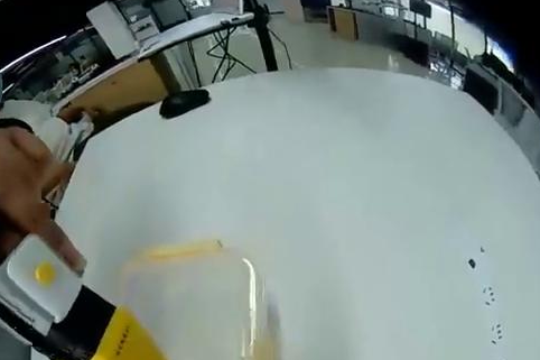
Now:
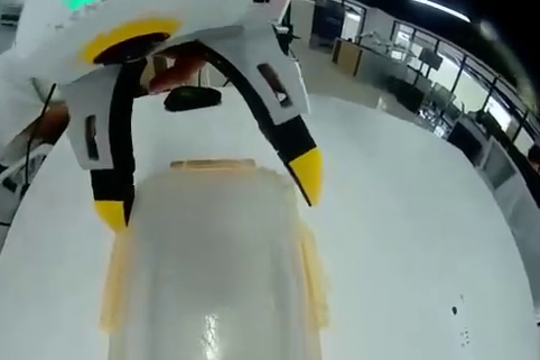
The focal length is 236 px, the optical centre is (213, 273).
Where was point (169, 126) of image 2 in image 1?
[167, 132]
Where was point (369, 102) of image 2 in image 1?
[377, 65]
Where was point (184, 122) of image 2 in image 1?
[179, 126]
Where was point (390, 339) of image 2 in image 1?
[391, 300]
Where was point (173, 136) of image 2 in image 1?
[170, 141]
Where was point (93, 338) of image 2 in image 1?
hidden
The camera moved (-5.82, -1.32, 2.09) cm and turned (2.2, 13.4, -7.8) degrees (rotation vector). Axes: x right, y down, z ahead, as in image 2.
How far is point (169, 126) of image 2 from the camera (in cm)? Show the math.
Same point in image 1: (167, 132)
Lens distortion: too large to triangulate
Estimated depth: about 31.3 cm
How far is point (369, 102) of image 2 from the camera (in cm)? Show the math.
Same point in image 1: (377, 65)
Lens distortion: too large to triangulate
Estimated depth: about 204.7 cm
